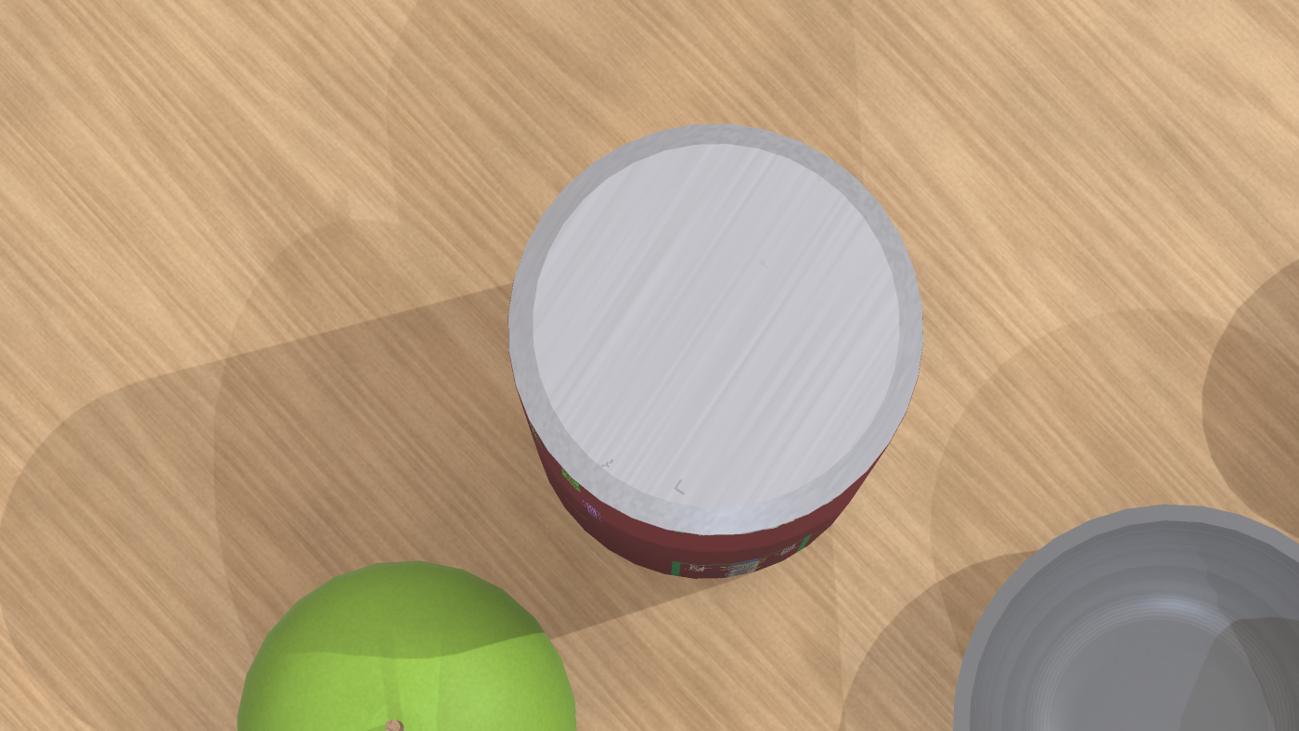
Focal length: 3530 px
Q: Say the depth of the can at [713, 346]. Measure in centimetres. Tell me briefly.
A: 56 cm, roughly.
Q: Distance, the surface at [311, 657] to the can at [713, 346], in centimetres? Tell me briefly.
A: Around 11 cm, point to point.
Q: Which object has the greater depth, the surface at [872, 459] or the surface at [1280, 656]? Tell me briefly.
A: the surface at [1280, 656]
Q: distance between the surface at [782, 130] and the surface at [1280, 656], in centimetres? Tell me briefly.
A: approx 14 cm
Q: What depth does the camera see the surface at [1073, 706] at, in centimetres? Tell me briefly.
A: Maybe 67 cm.
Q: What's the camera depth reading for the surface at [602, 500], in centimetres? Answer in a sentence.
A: It's 56 cm away.
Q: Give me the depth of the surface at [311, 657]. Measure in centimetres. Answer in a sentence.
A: I'd say 62 cm.
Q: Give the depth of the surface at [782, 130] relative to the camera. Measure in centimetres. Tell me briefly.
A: About 69 cm from the camera.
